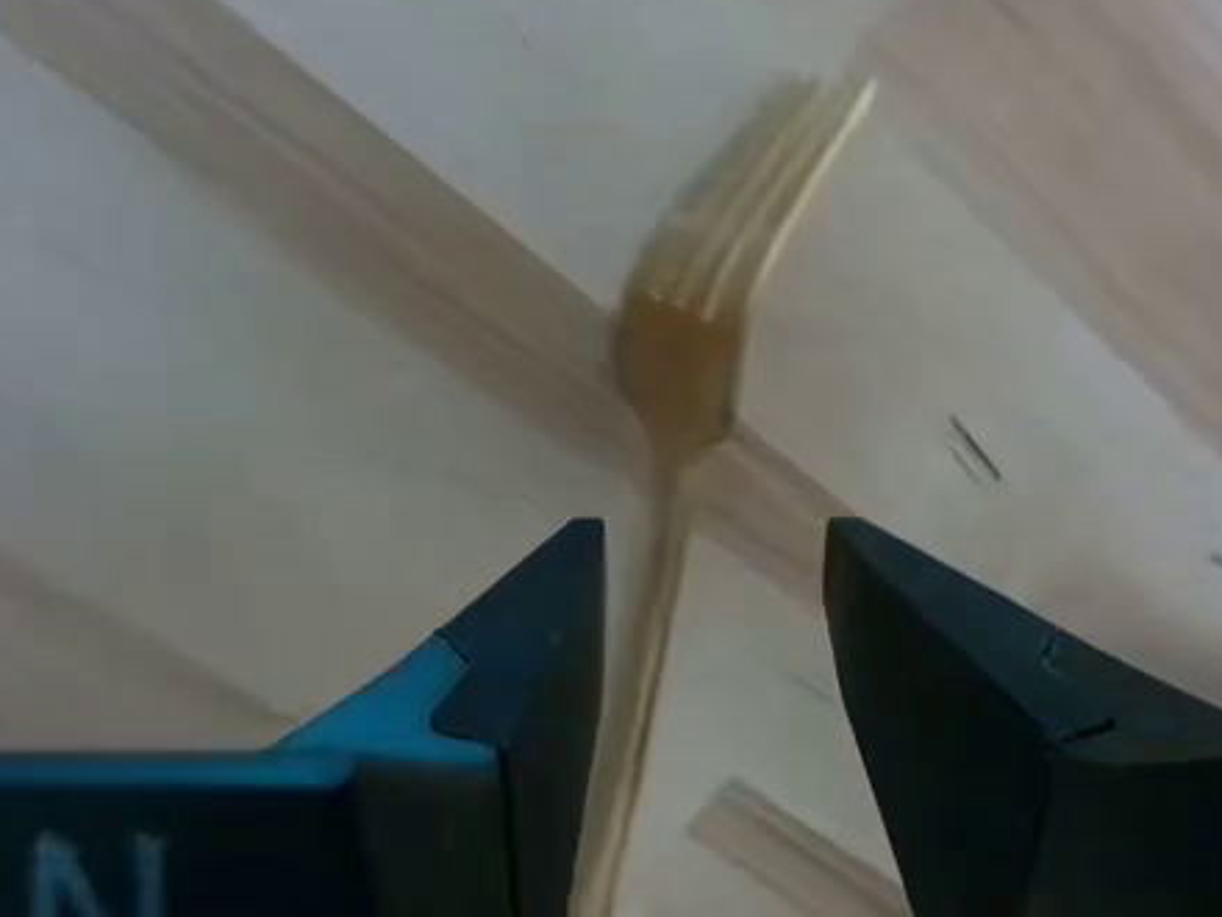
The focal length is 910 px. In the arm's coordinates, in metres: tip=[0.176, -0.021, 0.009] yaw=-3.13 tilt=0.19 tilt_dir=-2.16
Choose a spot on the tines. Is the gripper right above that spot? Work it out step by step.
Tines: at (723, 223)
Where the gripper would land: (709, 509)
Offset right in the image ≈ 0.001 m
Offset up in the image ≈ 0.040 m
Image right, in the arm's axes = (cos(yaw), sin(yaw)) = (cos(-3.13), sin(-3.13)) = (-1.000, -0.012)
Image up, in the arm's axes = (-sin(yaw), cos(yaw)) = (0.012, -1.000)
Move = offset right * image right + offset up * image up = 0.001 * (-1.000, -0.012) + 0.040 * (0.012, -1.000) = (-0.001, -0.040) m
Target = tip + move = (0.176, -0.021) + (-0.001, -0.040) = (0.175, -0.061) m
Length of the move = sqrt((-0.001)^2 + (-0.040)^2) = 0.040 m
Lined up (within 0.02 m)? 0.040 >= 0.02, so no
